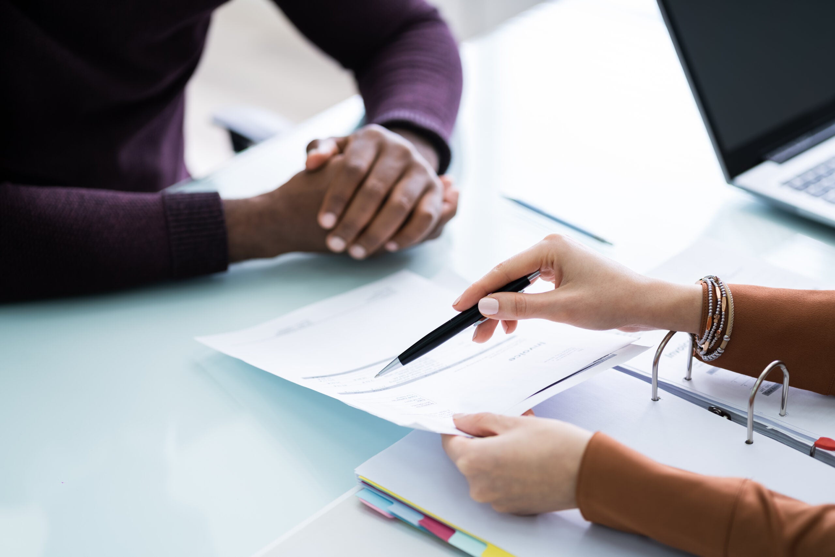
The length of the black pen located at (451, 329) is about 12.7cm.
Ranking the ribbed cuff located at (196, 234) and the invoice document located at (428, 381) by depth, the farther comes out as the ribbed cuff.
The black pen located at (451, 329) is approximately 0.9cm in width.
